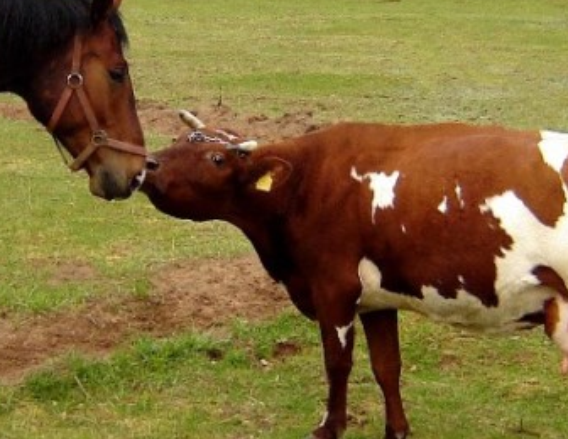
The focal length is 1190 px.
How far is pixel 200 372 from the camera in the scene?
755 centimetres

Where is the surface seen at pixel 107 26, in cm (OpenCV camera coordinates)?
(-91, -99, 602)

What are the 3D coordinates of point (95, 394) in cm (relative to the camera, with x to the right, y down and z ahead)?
(-112, 104, 706)

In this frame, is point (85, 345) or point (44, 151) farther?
point (44, 151)

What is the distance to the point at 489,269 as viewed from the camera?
612 cm

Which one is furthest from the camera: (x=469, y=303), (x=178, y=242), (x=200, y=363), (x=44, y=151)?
(x=44, y=151)

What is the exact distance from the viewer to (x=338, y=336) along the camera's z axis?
648 cm

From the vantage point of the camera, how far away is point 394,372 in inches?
256

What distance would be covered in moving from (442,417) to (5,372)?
2660 mm

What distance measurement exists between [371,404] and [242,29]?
2183 cm

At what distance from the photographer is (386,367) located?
6.53 meters

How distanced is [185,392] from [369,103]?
11269mm

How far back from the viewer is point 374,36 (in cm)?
2672

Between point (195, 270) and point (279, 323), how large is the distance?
1376 mm

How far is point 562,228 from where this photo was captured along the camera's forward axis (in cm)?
596

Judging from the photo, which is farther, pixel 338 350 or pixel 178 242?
pixel 178 242

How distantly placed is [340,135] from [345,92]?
40.6ft

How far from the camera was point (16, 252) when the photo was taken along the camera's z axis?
33.3 ft

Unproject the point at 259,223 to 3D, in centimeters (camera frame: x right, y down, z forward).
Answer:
(-14, 2, 687)

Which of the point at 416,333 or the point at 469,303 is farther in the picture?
the point at 416,333

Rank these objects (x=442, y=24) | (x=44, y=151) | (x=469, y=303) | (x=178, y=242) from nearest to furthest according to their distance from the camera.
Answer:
(x=469, y=303), (x=178, y=242), (x=44, y=151), (x=442, y=24)

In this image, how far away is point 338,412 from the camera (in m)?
6.48

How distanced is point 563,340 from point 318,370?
6.97 ft
